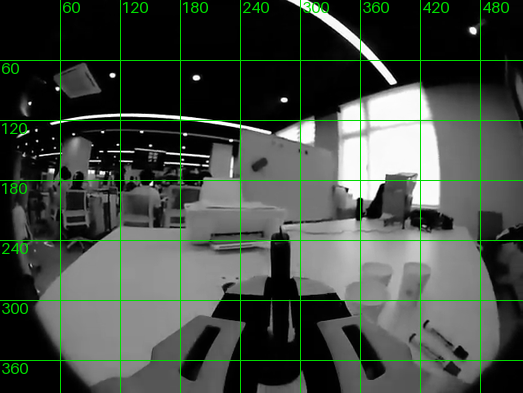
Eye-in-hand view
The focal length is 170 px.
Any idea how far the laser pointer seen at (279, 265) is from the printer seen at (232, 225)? ~0.609 m.
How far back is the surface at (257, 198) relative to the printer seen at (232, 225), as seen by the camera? ~0.432 m.
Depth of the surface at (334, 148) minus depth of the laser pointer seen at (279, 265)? ~2.935 m.
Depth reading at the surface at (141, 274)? ~0.300 m.
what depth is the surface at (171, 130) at ~4.089 m.
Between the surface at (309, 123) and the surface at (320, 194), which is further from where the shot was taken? The surface at (309, 123).
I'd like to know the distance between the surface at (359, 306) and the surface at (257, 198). ~0.974 m.
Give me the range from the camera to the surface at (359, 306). ~0.172 m.
